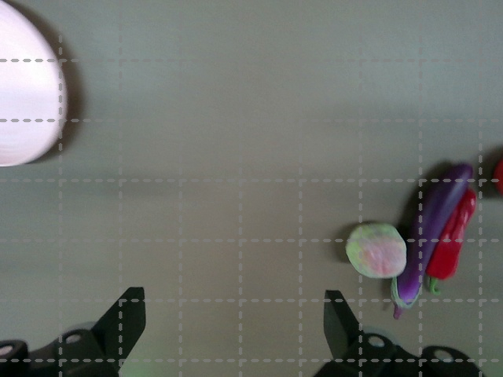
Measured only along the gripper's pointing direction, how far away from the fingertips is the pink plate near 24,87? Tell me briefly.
Estimated 22.2 cm.
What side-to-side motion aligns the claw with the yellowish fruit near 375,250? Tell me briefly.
For the yellowish fruit near 375,250: 17.1 cm to the right.
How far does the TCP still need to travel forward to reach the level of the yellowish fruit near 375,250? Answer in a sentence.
The yellowish fruit near 375,250 is 23.5 cm ahead.
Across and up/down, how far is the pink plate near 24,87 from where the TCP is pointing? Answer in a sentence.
Go 27.3 cm to the left and 17.3 cm up.
